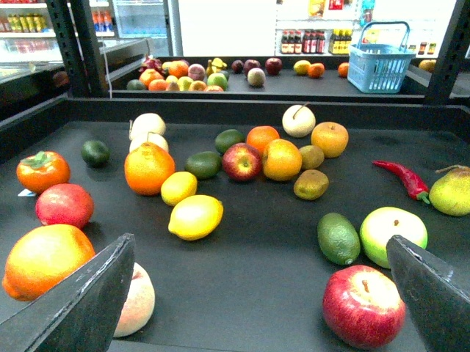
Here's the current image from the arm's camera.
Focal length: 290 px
Question: With only the camera's flash lighting them and equally reflective surfaces, which should I tell someone will look brighter, the avocado or the red apple?
[A] the red apple [B] the avocado
Answer: A

Question: When laying out callouts, which side of the red apple, left or right, is farther from the gripper?
[A] right [B] left
Answer: A

Question: If a visual-servo error is the lemon's pixel position minus the red apple's, does the x part of that error point right or left?
[A] right [B] left
Answer: B

Question: Turn this photo upside down. Is the lemon then to the right or left of the gripper?
[A] left [B] right
Answer: B

Question: If objects were handed over in order from the top of the image to the bottom, which of the avocado or the red apple would be handed over last?
[A] the avocado [B] the red apple
Answer: B

Question: Would it be wrong to say the avocado is in the right half of the picture?
[A] yes [B] no
Answer: B

